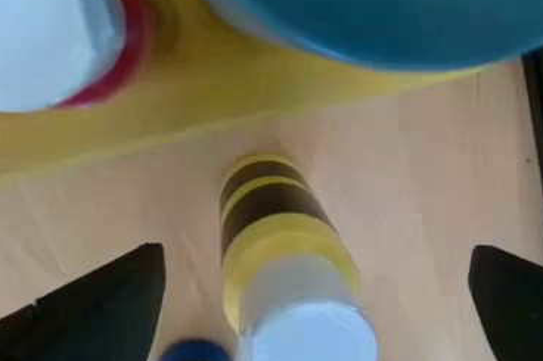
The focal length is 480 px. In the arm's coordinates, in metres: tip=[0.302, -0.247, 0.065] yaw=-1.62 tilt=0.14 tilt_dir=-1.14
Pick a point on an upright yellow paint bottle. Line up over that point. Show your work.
Upright yellow paint bottle: pixel (288, 289)
Spot straight below the gripper: (324, 262)
Offset right in the image ≈ -0.010 m
Offset up in the image ≈ 0.002 m
Image right, in the arm's axes = (cos(yaw), sin(yaw)) = (cos(-1.62), sin(-1.62)) = (-0.049, -0.999)
Image up, in the arm's axes = (-sin(yaw), cos(yaw)) = (0.999, -0.049)
Move = offset right * image right + offset up * image up = -0.010 * (-0.049, -0.999) + 0.002 * (0.999, -0.049) = (0.002, 0.010) m
New position = tip + move = (0.302, -0.247) + (0.002, 0.010) = (0.304, -0.237) m
Distance to move = sqrt(0.002^2 + 0.010^2) = 0.010 m
Lined up before the move (within 0.02 m)? 0.010 < 0.02, so yes
